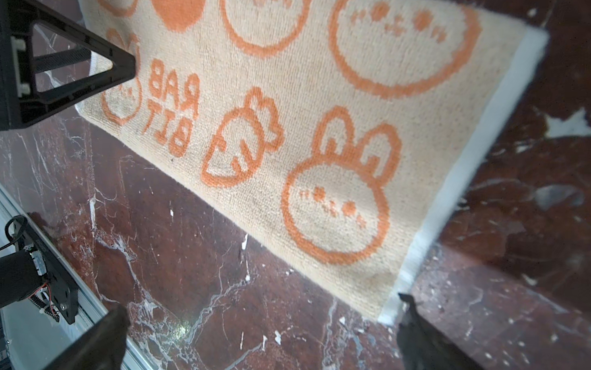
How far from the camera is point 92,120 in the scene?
0.214 m

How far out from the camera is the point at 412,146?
0.111 metres

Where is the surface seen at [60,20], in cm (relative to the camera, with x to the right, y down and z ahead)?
(-12.8, -8.4, 12.7)

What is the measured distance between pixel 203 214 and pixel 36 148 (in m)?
0.312

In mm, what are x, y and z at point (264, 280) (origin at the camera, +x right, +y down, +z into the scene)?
(-22, 58, 183)

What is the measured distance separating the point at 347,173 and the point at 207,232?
122 millimetres

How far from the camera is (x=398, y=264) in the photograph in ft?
0.405

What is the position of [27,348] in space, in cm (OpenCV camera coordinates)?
(-60.5, 34.4, 55.8)

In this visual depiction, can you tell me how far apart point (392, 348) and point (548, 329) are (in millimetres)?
62

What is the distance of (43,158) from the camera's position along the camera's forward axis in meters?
0.314

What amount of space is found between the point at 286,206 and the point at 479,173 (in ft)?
0.268

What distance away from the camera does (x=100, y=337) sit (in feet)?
0.244

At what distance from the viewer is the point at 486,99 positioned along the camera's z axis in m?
0.098

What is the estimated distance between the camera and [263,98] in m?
0.135

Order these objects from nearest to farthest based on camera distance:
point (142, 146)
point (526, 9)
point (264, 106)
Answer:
point (526, 9) < point (264, 106) < point (142, 146)

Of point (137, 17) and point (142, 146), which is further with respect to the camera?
point (142, 146)

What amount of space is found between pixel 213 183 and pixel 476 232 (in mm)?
131

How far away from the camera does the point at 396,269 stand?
124 mm

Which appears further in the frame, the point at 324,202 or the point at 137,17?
the point at 137,17

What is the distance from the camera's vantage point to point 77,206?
0.962 ft

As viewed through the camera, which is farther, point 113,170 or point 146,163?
point 113,170

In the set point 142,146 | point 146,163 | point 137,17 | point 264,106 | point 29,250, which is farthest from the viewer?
point 29,250

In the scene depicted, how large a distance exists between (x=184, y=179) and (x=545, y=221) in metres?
0.176
